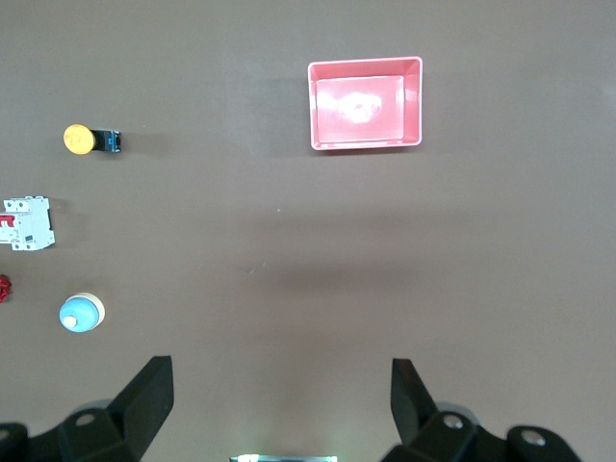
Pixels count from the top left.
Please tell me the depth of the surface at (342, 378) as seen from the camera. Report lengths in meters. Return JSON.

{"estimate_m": 0.641}

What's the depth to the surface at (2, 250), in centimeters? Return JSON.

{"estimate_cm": 60.9}

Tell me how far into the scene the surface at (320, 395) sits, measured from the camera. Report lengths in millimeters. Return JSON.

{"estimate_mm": 649}

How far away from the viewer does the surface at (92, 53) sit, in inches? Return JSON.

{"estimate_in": 21.2}

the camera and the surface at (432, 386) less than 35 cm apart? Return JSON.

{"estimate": false}

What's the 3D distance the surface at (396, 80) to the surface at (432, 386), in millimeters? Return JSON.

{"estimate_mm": 503}

